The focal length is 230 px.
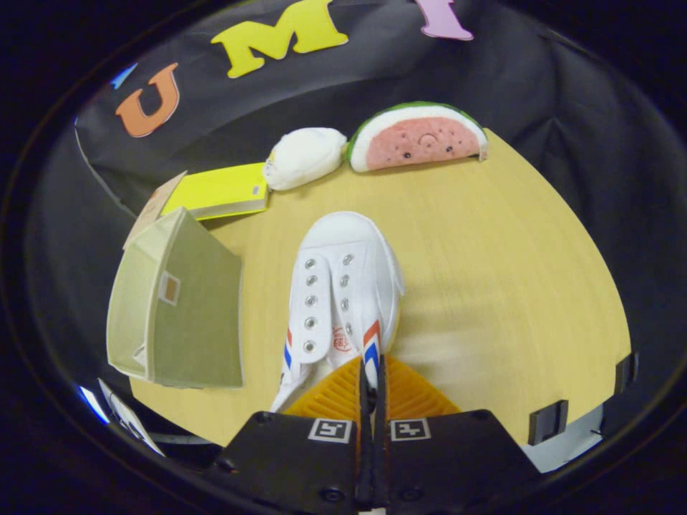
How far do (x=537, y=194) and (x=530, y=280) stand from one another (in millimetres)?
242

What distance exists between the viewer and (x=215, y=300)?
298 mm

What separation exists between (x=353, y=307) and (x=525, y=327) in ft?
0.833

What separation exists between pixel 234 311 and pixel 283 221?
226mm

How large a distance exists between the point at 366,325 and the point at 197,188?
57.6 centimetres

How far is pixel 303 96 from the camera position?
48.0 centimetres

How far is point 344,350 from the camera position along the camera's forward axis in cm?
13.7

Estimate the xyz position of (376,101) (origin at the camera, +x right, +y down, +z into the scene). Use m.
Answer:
(0.072, -0.518, 0.508)

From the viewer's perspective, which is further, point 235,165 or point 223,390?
point 235,165

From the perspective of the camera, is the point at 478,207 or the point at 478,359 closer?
the point at 478,359

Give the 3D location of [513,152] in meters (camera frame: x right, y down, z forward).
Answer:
(0.431, -0.328, 0.419)

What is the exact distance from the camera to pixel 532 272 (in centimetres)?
25.7

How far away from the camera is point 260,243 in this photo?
17.24 inches

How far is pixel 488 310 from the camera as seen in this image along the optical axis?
0.252 meters

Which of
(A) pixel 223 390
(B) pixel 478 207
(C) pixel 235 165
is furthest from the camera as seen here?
(C) pixel 235 165

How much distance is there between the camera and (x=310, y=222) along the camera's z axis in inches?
17.03

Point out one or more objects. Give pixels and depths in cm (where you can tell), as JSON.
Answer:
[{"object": "table", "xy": [496, 287], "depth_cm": 26.5}, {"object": "shoe", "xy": [342, 301], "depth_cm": 14.9}, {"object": "box", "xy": [177, 307]}, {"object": "plush watermelon slice", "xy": [418, 137], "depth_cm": 35.7}, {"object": "flat yellow book", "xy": [217, 191], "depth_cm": 46.8}]

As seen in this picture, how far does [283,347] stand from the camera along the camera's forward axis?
303mm
